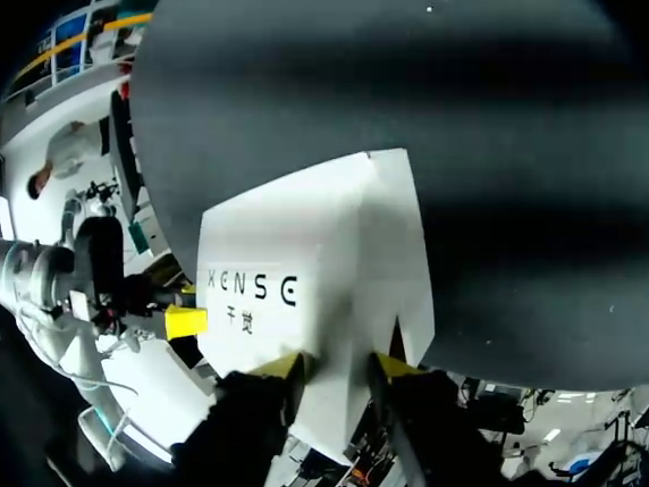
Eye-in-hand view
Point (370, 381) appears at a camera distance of 10 cm.
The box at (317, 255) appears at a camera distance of 11 cm.
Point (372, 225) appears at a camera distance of 10 cm.
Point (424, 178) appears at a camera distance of 12 cm.
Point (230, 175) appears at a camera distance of 24 cm.
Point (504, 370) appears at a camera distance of 13 cm.
